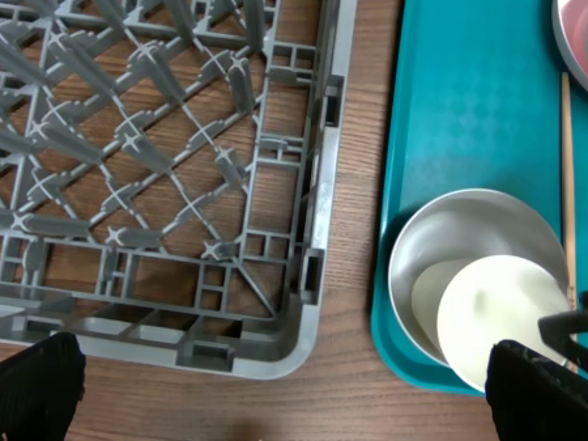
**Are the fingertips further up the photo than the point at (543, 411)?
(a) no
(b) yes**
b

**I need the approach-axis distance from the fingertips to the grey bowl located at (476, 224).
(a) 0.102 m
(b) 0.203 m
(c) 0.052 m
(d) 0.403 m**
b

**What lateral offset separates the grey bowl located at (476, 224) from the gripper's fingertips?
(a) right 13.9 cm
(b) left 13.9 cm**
a

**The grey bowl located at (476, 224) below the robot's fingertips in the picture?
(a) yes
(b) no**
b

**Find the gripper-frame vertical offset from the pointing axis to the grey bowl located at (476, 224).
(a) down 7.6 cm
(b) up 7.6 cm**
a

